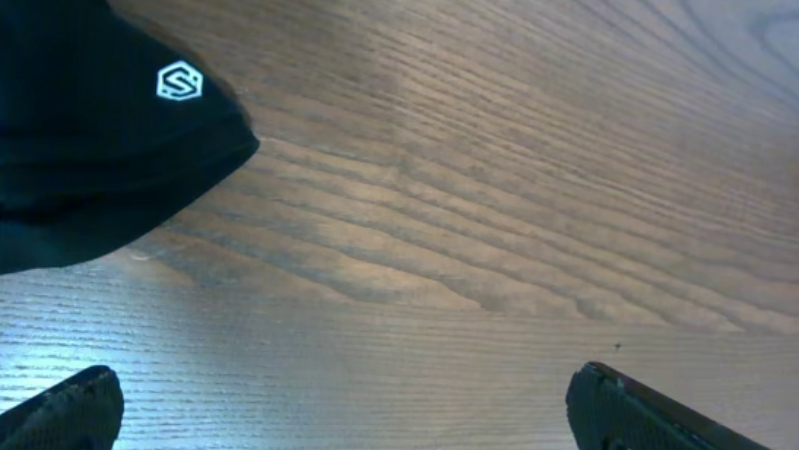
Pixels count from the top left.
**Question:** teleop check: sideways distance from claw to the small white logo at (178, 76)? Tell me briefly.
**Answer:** About 6.7 cm left, I think.

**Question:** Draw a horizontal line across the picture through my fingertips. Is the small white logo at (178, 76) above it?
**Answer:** Yes.

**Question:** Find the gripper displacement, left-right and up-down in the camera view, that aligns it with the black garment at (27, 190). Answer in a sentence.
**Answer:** Go 11.0 cm left and 1.0 cm up.

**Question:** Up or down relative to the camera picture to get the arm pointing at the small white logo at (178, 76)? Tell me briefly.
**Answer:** Up, in the image.

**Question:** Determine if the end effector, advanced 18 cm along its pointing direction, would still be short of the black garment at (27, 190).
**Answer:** no

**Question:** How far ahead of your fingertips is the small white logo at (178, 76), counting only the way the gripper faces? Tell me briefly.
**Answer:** Roughly 12.5 cm ahead of the tips.

